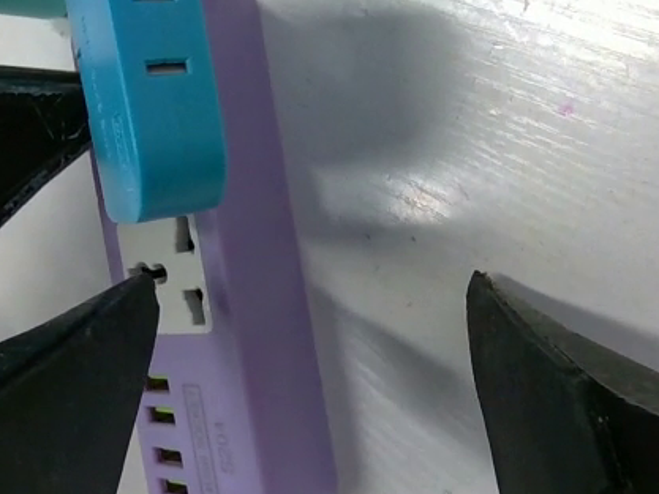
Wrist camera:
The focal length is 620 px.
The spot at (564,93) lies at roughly 13.1 cm from the camera.
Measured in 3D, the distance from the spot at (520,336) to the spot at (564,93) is 5.7 cm.
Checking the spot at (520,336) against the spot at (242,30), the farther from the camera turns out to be the spot at (242,30).
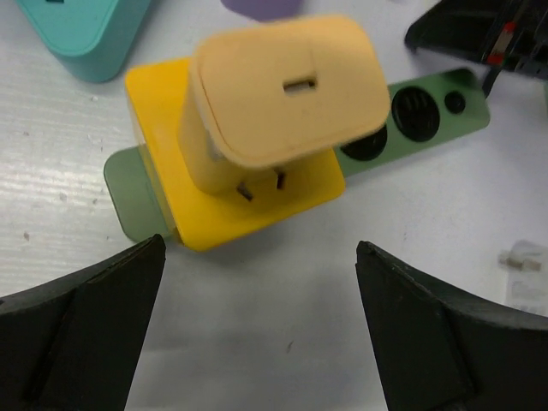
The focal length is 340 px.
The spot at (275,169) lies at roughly 10.0 cm from the camera.
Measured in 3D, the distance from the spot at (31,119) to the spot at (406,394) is 19.9 cm.
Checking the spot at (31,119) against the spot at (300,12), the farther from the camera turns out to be the spot at (300,12).
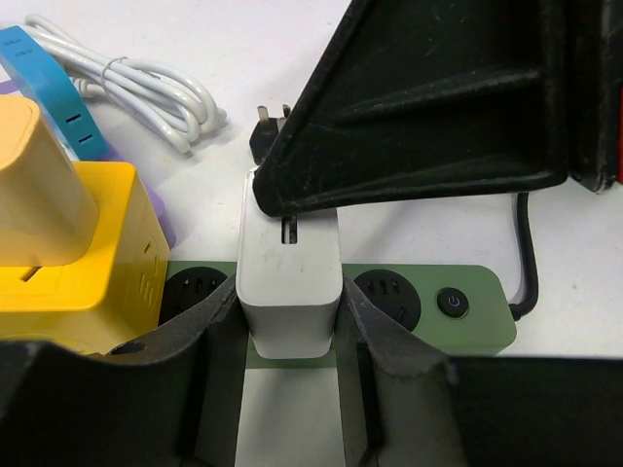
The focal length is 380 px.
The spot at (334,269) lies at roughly 11.4 cm from the camera.
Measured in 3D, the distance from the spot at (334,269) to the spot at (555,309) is 18.4 cm.
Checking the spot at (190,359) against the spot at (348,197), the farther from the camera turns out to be the spot at (348,197).
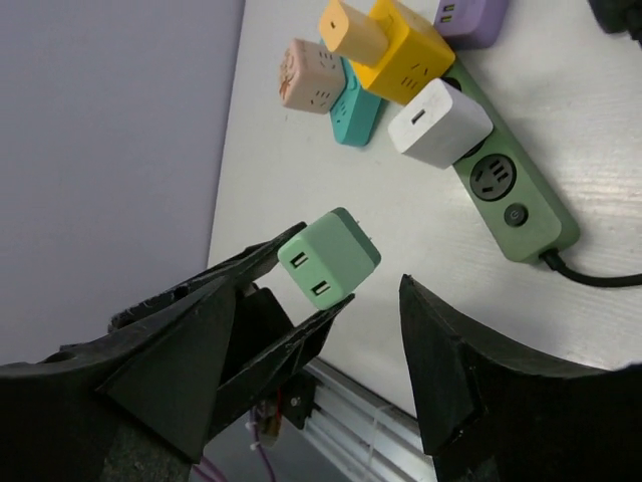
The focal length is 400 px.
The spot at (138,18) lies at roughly 66.2 cm from the camera.
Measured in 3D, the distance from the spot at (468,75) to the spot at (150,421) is 35.0 cm.
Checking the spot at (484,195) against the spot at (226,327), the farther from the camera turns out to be the spot at (484,195).
